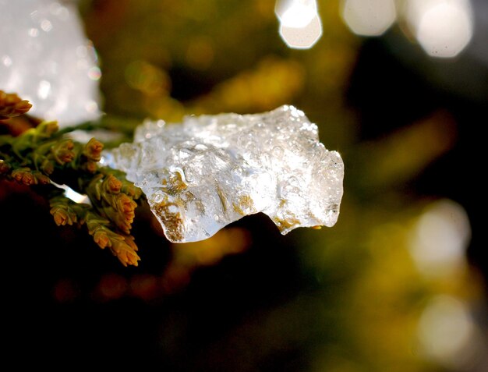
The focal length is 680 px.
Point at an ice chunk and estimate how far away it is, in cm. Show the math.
Location: (233, 171)
Edges: (109, 162), (343, 174)
Span in pixels = √((343 - 109)² + (174 - 162)²) = 234 px
True span ≈ 3.7 cm
Distance = focal length × true span / span in pixels = 680 × 3.7 / 234 = 10.8 cm
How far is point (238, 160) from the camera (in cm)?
10.9
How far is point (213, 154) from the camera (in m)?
0.107
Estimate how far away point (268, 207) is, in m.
0.106
